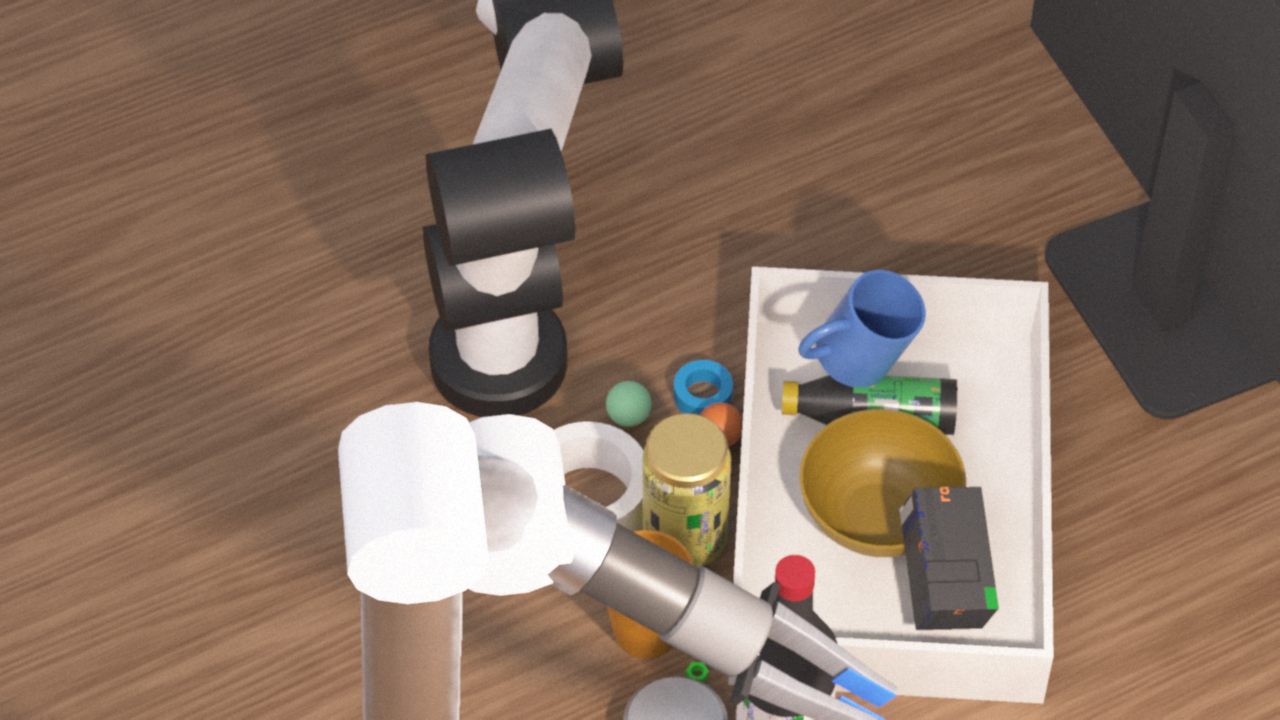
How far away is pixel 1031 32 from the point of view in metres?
2.935

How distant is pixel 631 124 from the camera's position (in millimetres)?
2868

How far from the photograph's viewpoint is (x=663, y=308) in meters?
2.741

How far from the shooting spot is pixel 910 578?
2502 mm

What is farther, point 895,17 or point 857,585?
point 895,17

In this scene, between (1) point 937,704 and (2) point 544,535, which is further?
(1) point 937,704

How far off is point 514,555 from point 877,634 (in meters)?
0.590

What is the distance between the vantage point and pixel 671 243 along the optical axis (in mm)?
2784

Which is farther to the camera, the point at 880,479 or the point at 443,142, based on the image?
the point at 443,142

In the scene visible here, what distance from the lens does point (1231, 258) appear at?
2590mm

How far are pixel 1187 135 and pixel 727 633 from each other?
0.708 metres

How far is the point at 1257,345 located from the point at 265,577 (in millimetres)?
871

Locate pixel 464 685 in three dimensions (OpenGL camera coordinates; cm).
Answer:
(-14.6, -27.0, -251.3)

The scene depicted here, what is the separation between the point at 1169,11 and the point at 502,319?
0.618 m

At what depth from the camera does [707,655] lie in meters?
2.085

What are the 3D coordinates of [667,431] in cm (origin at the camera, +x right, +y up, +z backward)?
(2.3, -5.9, -249.3)

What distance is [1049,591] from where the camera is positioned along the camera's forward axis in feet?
8.129
